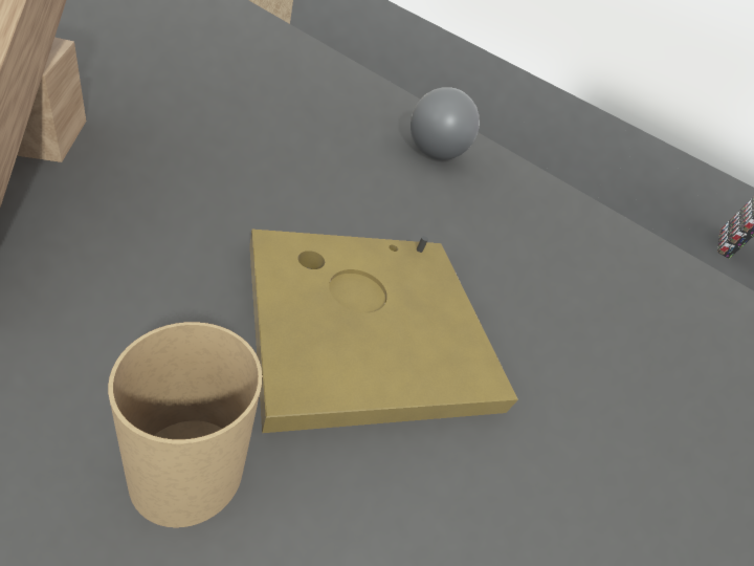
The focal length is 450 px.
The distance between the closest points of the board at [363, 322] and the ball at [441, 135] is 0.141 m.
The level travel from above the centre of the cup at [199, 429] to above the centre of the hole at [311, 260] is 0.137 m.
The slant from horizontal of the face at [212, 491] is 90 degrees.
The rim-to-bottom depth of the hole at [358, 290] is 0.003 m.
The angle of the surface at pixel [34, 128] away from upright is 0 degrees.
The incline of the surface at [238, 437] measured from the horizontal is 90 degrees.
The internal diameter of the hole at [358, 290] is 0.037 m.
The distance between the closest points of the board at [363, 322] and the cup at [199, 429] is 0.012 m.
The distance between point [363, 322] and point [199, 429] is 0.102 m.
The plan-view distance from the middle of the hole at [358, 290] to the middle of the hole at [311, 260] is 0.036 m.
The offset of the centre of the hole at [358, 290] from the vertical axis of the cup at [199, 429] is 0.132 m.
